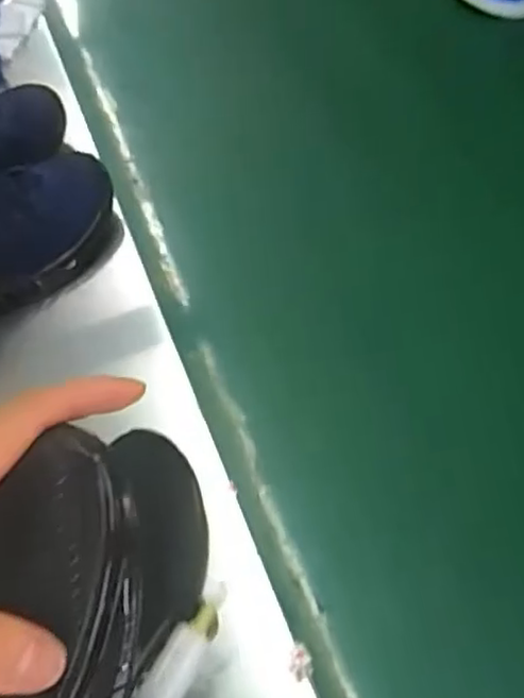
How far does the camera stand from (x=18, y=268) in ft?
1.817

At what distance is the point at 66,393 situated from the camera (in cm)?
24.9

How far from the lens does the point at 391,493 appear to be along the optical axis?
0.828 meters

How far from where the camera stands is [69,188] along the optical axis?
584 mm

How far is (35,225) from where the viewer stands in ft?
1.823

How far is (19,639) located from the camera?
0.711 feet

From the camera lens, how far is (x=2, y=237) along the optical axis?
21.57 inches

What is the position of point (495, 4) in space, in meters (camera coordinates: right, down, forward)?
(0.264, -0.389, 0.751)

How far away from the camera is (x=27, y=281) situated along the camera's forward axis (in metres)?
0.576

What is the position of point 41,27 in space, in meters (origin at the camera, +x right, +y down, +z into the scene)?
(-0.241, -0.355, 0.754)

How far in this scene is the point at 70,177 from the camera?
0.589 metres
